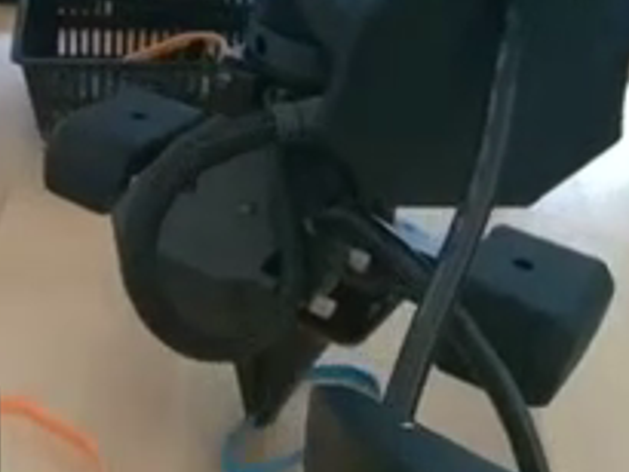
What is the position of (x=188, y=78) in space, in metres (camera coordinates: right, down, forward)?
(-0.064, -0.080, 0.504)

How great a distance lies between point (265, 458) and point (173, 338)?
0.11 m

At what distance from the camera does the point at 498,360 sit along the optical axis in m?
0.28

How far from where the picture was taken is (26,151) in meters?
0.51

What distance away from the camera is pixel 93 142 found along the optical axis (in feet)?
1.14

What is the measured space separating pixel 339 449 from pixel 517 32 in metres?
0.14

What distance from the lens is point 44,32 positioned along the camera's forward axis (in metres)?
0.57

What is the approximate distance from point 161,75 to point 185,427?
0.20 meters

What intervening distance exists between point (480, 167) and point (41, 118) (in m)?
0.33

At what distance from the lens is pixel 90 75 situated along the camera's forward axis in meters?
0.49

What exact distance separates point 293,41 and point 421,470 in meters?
0.21

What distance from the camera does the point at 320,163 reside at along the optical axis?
281mm

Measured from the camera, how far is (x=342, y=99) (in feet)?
0.73

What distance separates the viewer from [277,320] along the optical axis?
0.906 feet

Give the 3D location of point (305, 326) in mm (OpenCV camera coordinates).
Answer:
(-4, 29, 323)

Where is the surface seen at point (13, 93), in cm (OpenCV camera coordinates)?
(-17.4, -8.4, 55.8)

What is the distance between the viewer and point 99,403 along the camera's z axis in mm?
379
